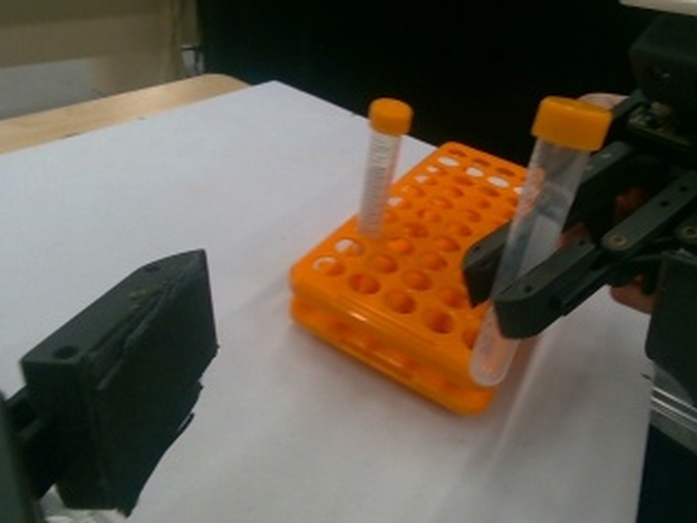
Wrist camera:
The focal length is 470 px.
**Can you tell how far the orange rack at (399, 293) is from the camera?
A) 0.26 metres
B) 0.14 metres**
A)

**closest to cam between the orange cap at (571, 125) and pixel (301, 123)?
A) pixel (301, 123)
B) the orange cap at (571, 125)**
B)

**At what distance from the camera does pixel (332, 343) appear?
A) 0.51 metres
B) 0.16 metres
C) 0.28 metres**
C)

**Let me know the depth of pixel (160, 360).
A) 0.05 metres
B) 0.08 metres**
B)

